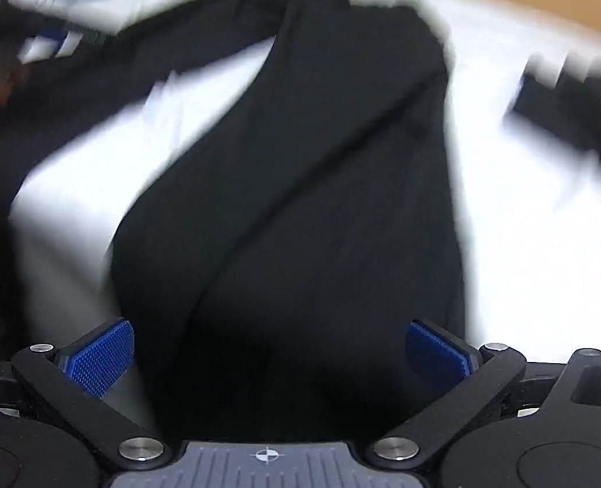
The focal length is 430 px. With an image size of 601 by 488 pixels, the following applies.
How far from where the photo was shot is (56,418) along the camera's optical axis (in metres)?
0.066

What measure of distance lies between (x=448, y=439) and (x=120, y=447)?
5.1 centimetres

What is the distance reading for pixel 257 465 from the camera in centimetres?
5.7

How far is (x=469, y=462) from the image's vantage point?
55mm

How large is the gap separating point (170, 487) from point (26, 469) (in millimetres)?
21

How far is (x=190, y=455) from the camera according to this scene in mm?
57

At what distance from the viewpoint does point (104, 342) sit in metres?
0.106

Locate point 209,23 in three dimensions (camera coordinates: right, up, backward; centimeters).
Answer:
(-10.3, 25.6, -45.8)

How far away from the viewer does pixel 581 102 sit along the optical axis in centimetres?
37.5

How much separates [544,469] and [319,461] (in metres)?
0.034

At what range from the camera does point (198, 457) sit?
0.188ft

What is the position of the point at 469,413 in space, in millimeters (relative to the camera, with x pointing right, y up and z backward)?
(30, -30, -70)

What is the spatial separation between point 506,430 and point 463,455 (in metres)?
0.010

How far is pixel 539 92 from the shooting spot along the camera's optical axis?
395mm

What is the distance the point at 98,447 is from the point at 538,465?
0.217ft

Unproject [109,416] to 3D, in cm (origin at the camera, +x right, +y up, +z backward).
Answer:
(-3.2, -3.0, -6.6)

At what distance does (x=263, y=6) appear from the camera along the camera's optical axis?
51.4 centimetres
